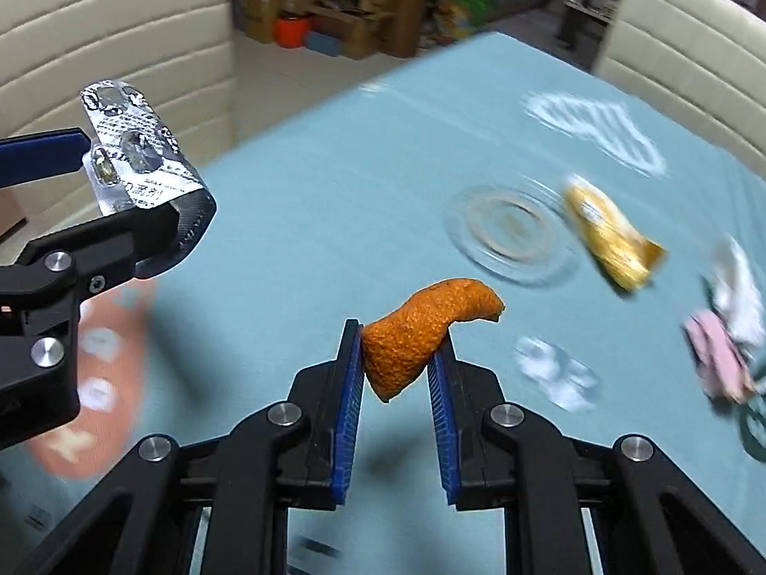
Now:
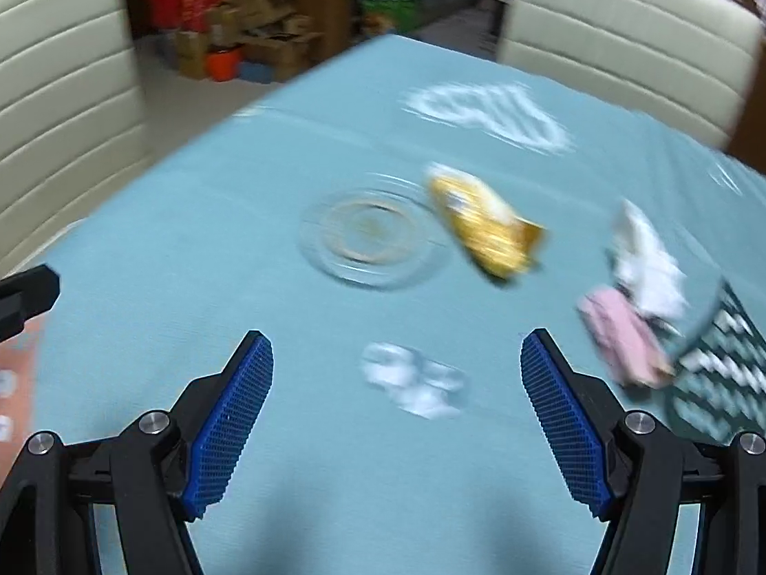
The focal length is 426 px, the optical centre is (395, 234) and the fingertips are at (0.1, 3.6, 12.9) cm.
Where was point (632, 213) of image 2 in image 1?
[734, 249]
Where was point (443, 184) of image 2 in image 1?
[580, 195]
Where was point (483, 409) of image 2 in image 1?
[613, 407]
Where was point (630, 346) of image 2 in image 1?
[726, 365]
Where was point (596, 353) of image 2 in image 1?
[695, 368]
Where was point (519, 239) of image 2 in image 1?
[642, 256]
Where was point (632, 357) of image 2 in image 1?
[726, 375]
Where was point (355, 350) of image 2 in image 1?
[509, 342]
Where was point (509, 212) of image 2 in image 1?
[633, 229]
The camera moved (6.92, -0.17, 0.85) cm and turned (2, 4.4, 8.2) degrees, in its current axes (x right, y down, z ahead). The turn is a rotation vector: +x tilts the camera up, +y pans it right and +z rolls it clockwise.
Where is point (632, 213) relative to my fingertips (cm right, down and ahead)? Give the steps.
Same point in image 1: (734, 249)
Lens distortion: too large to triangulate
Depth by eye ≈ 23.1 cm
Right of the camera ≈ 14.5 cm
Down from the camera ≈ -1.3 cm
From the fingertips = (right, down, depth) − fingertips = (14.5, -1.3, 23.1) − (0.1, 3.6, 12.9) = (14.4, -4.9, 10.2) cm
If I closed now, would that point be between the fingertips? no
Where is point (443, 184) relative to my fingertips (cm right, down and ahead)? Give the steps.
Same point in image 1: (580, 195)
Lens distortion: too large to triangulate
Depth by eye ≈ 26.9 cm
Right of the camera = (x − centre x) × depth ÷ focal length = (443 − 395) × 26.9 ÷ 426 = 3.0 cm
Down from the camera = (y − centre y) × depth ÷ focal length = (184 − 234) × 26.9 ÷ 426 = -3.2 cm
From the fingertips = (right, down, depth) − fingertips = (3.0, -3.2, 26.9) − (0.1, 3.6, 12.9) = (2.9, -6.8, 14.0) cm
If I closed now, would that point be between the fingertips? no
